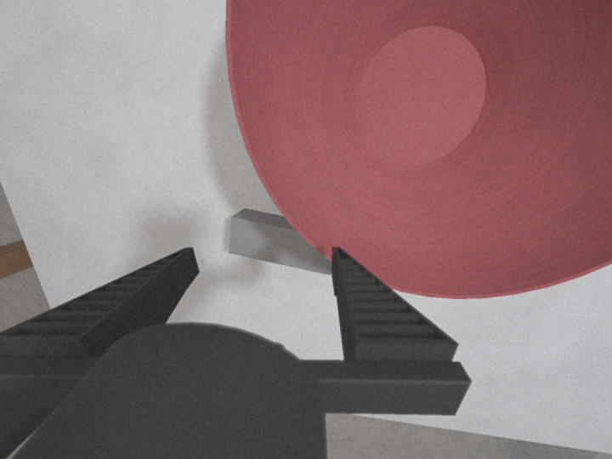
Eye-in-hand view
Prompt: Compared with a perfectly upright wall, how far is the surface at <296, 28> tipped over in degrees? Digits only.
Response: 35

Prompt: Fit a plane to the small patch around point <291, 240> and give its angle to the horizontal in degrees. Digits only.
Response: 0

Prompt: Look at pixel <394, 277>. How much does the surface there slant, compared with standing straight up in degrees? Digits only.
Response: 12

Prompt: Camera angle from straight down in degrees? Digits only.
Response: 20

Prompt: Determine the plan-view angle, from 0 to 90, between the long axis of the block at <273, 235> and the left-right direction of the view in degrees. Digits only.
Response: 11

